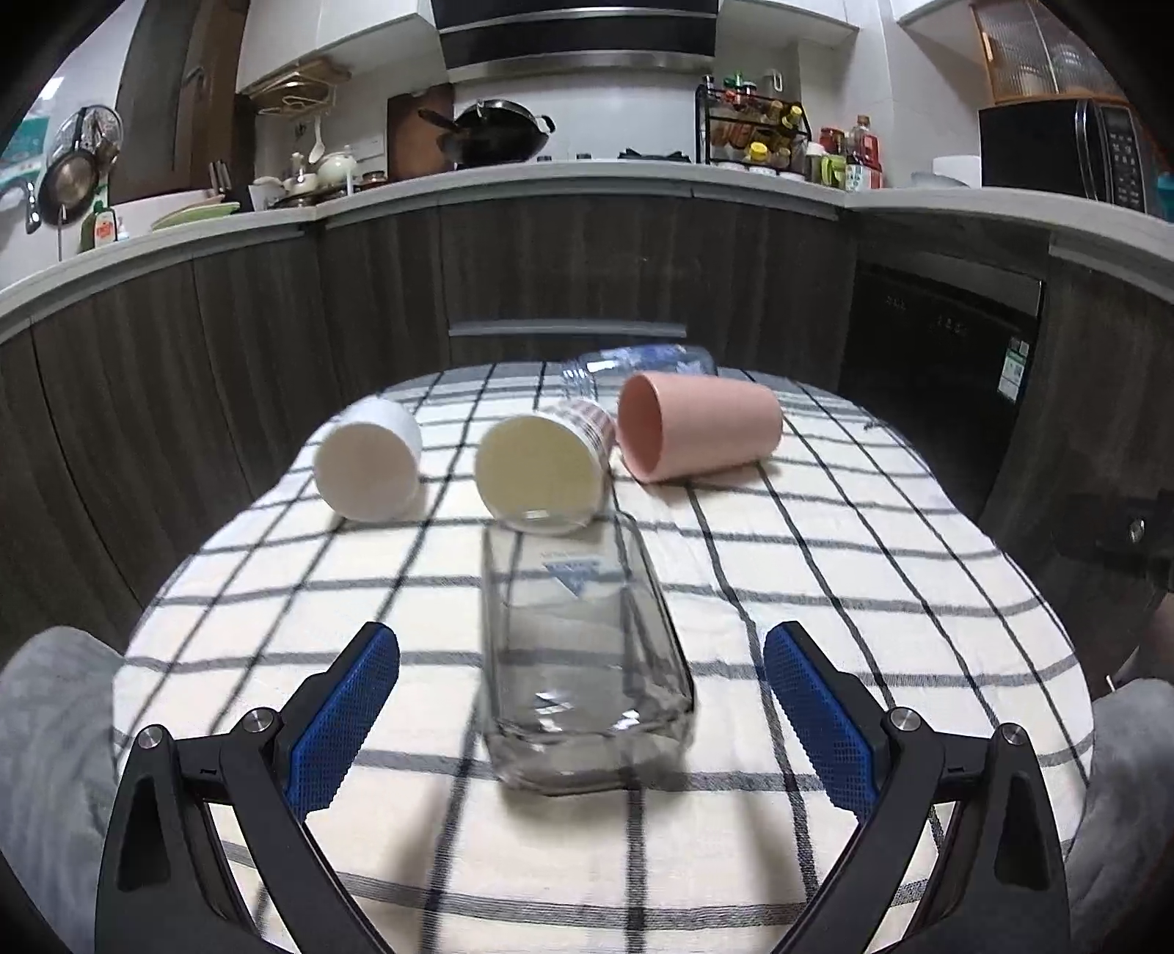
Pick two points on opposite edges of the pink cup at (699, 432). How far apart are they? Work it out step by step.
True size ≈ 6.6 cm
Endpoints: (699, 376), (699, 473)
Apparent size = 473 - 376 = 97 px
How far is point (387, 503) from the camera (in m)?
0.263
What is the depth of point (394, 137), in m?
1.178
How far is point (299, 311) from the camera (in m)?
0.946
